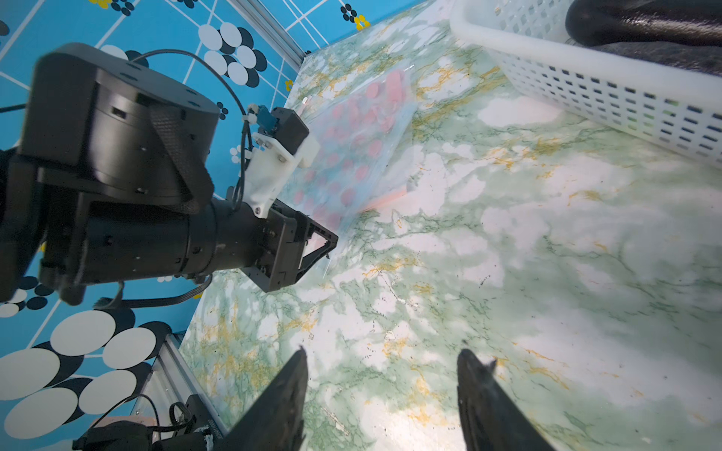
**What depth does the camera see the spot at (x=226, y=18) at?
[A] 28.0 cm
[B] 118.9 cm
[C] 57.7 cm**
C

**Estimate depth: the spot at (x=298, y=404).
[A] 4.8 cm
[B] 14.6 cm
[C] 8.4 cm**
C

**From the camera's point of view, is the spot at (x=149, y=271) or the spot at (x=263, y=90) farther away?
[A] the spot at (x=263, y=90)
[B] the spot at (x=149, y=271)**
A

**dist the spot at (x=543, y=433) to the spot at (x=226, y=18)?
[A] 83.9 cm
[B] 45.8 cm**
A

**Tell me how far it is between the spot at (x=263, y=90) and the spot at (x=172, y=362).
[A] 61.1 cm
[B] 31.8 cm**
A

